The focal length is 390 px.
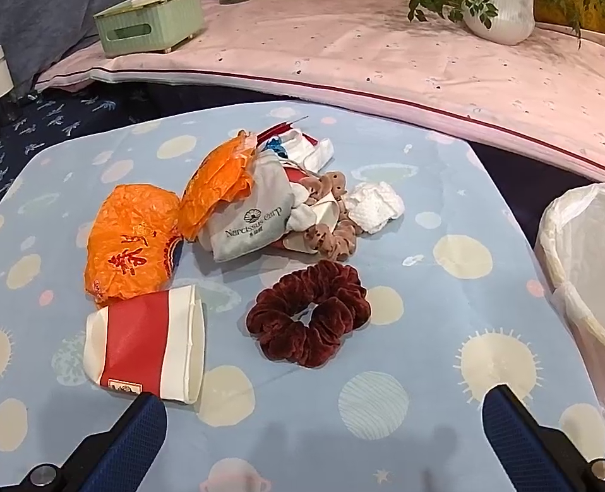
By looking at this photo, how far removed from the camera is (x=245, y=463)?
0.216 m

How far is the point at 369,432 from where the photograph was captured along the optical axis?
8.84 inches

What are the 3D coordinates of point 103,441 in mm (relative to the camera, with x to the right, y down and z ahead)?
(-49, 46, 76)

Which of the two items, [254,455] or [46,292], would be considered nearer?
[254,455]

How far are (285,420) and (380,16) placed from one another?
0.836 metres

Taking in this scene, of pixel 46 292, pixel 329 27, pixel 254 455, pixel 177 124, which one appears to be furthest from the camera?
pixel 329 27

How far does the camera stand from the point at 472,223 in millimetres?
345

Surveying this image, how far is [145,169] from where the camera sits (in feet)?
1.443

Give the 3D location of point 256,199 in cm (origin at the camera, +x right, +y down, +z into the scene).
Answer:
(-3.7, -3.8, 31.0)

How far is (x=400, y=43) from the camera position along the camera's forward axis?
0.614m

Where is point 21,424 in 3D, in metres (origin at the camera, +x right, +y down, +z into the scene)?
(-0.233, 0.138, 0.230)

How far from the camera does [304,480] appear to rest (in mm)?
206

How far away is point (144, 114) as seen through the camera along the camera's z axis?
0.778 m

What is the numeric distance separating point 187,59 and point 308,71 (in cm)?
23.2

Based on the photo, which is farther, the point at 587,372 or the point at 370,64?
the point at 370,64

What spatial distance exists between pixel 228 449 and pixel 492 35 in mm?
831

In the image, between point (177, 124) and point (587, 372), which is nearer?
point (587, 372)

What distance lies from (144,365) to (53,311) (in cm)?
14.7

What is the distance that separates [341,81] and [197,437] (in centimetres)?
45.4

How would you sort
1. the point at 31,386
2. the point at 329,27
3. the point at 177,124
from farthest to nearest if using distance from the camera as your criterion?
the point at 329,27, the point at 177,124, the point at 31,386

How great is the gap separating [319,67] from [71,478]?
54.6 centimetres

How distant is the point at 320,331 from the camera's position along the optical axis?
0.259 m

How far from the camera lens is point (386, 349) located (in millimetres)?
264
